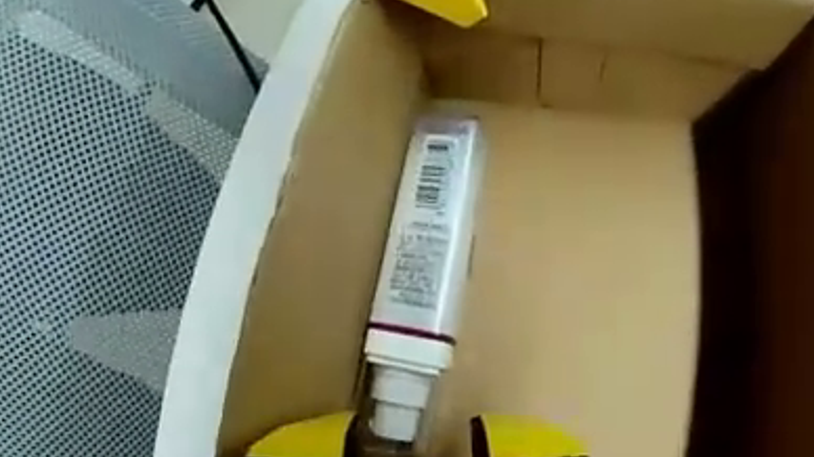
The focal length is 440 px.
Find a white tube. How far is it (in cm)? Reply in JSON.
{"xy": [422, 273], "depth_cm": 13.8}
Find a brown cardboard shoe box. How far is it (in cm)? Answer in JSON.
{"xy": [731, 281], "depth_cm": 13.9}
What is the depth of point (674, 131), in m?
0.17
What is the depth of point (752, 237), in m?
0.13
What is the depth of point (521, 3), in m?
0.13
